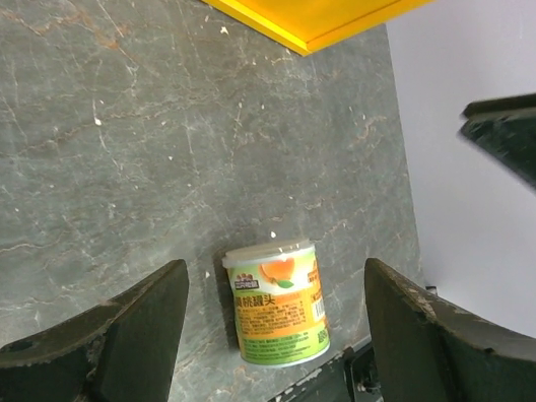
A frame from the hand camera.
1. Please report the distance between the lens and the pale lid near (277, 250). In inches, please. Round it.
12 in
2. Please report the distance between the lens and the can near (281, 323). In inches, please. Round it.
12 in
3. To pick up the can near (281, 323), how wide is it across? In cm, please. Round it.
7 cm
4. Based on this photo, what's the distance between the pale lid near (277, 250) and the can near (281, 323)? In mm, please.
54 mm
